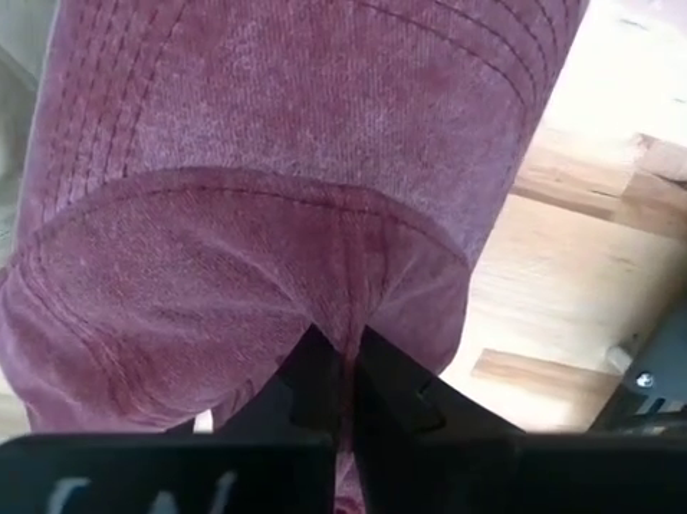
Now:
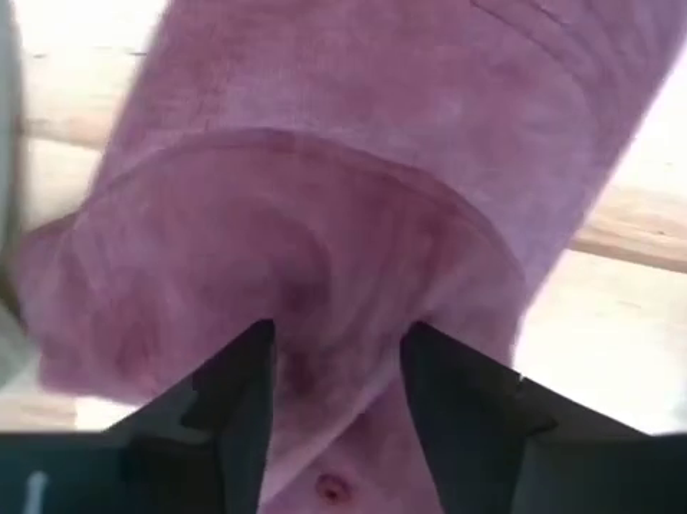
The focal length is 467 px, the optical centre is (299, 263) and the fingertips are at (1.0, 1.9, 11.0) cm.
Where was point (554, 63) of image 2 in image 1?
[471, 58]
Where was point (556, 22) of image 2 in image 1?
[468, 18]
